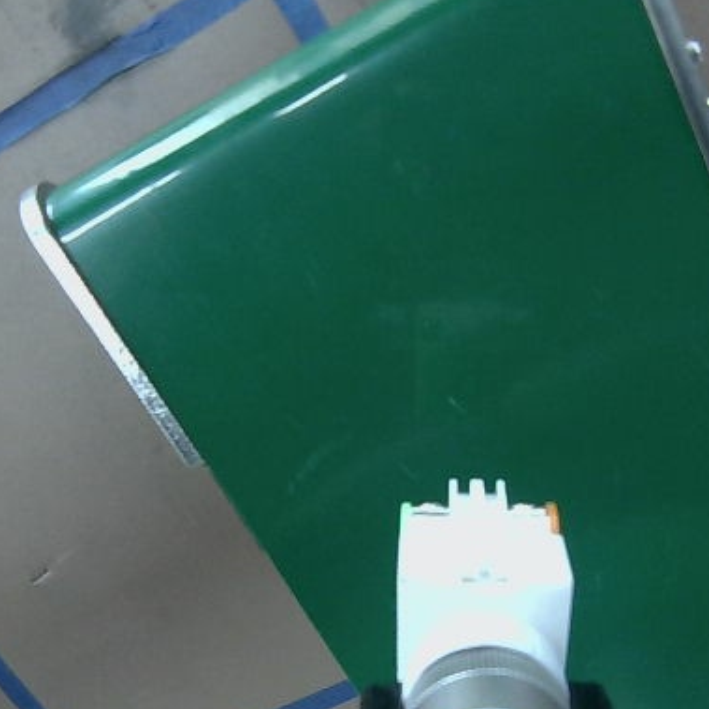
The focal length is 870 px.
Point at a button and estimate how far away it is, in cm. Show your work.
Position in the image: (485, 631)
Opposite edges: (397, 663), (565, 660)
Span in pixels = sqrt((565 - 397)^2 + (663 - 660)^2) = 168 px
Physical span: about 2.9 cm
Depth = focal length * physical span / span in pixels = 870 * 2.9 / 168 = 15.0 cm
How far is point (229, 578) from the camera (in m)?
0.335
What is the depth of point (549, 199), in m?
0.209
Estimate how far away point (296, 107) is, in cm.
20.3
